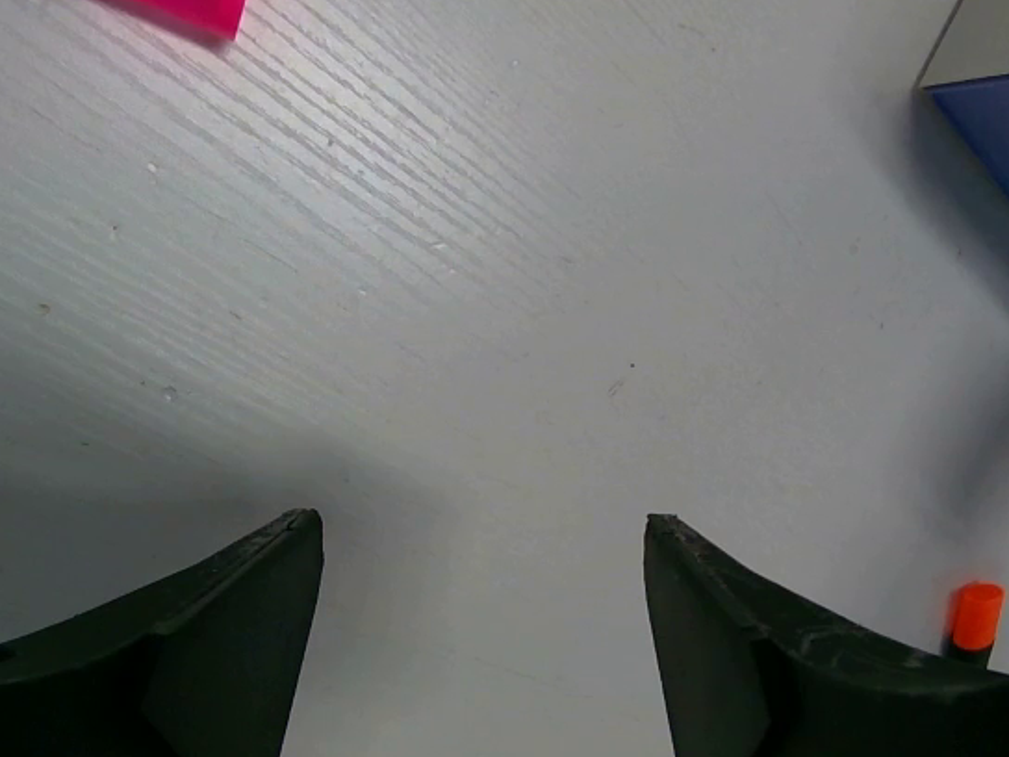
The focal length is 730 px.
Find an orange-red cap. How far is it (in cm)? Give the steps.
Position in the image: (978, 602)
Opposite edges: (968, 650), (983, 583)
Size in the image = sqrt((983 - 968)**2 + (650 - 583)**2) = 69 px
True size ~ 3.9 cm
Depth = focal length * true size / size in the image = 730 * 3.9 / 69 = 41.3 cm
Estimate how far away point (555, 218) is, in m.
0.228
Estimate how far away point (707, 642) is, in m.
0.101
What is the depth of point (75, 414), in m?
0.183
